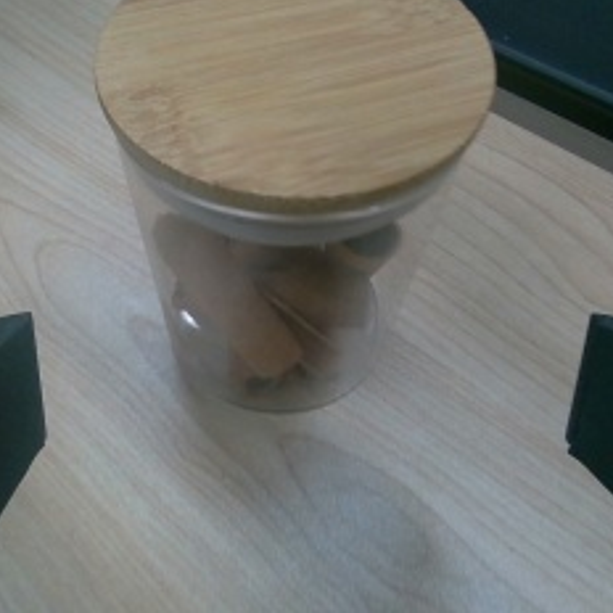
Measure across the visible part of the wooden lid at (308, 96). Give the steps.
Physical size ~ 6.2 cm
Edges: (101, 96), (490, 96)
Size in pixels = 490 - 101 = 389 px
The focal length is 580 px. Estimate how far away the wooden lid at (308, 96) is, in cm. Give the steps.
Distance = focal length * physical size / size in pixels = 580 * 6.2 / 389 = 9.2 cm
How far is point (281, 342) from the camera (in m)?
0.120
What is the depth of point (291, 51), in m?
0.097
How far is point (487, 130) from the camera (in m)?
0.211
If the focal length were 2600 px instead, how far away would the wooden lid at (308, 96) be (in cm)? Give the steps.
Distance = focal length * physical size / size in pixels = 2600 * 6.2 / 389 = 41.4 cm
